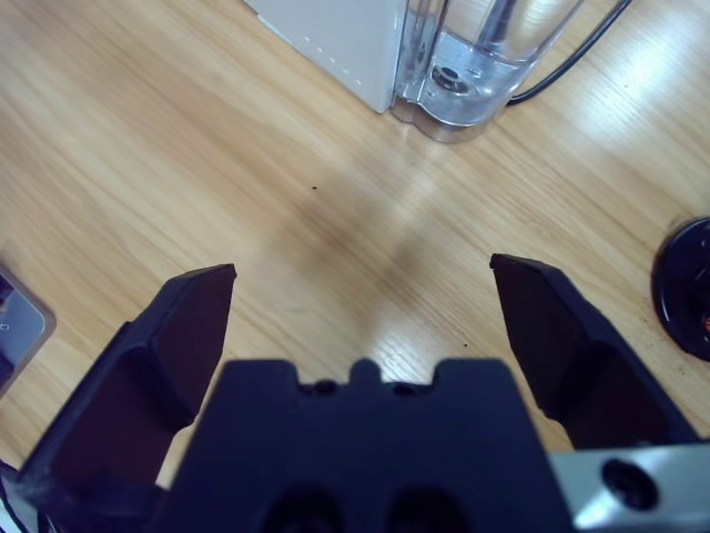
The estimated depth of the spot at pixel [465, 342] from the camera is 24.1 centimetres.
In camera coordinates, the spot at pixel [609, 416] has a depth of 7.1 centimetres.
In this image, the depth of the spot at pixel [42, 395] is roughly 23.2 centimetres.
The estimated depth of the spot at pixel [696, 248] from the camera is 23.8 centimetres.
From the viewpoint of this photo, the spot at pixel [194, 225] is 24.2 centimetres away.
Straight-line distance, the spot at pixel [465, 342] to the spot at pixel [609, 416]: 17.2 centimetres.
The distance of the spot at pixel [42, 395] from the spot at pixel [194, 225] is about 16.5 centimetres.
